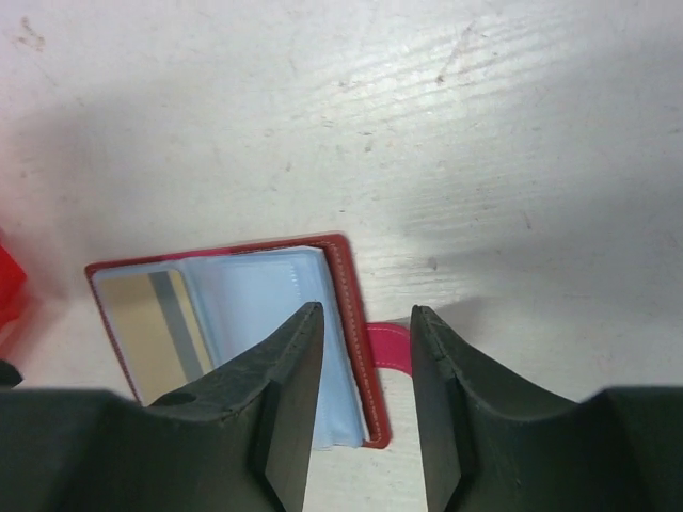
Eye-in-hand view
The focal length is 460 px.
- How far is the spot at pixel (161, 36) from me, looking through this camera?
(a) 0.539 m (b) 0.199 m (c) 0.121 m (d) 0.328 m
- (b)
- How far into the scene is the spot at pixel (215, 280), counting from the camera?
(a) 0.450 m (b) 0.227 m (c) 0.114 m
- (b)
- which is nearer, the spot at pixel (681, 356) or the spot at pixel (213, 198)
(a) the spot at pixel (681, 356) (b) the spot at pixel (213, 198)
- (a)
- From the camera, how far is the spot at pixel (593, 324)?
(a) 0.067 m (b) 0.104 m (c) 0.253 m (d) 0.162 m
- (d)
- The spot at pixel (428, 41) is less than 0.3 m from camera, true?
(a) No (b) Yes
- (b)
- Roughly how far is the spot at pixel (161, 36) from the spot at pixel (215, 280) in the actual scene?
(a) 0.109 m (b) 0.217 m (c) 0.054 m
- (a)
